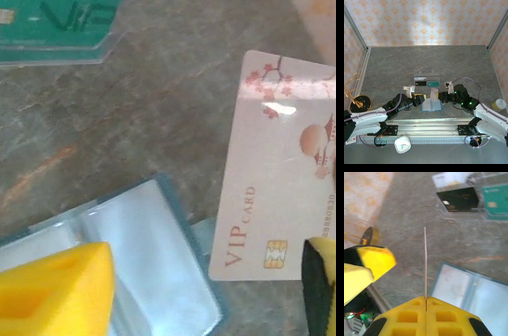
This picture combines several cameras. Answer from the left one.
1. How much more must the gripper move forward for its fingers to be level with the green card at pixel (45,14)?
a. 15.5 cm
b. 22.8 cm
a
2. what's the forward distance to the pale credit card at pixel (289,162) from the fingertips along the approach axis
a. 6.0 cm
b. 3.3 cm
a
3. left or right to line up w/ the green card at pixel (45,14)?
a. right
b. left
b
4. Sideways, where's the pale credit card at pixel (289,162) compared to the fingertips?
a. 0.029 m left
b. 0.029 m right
b
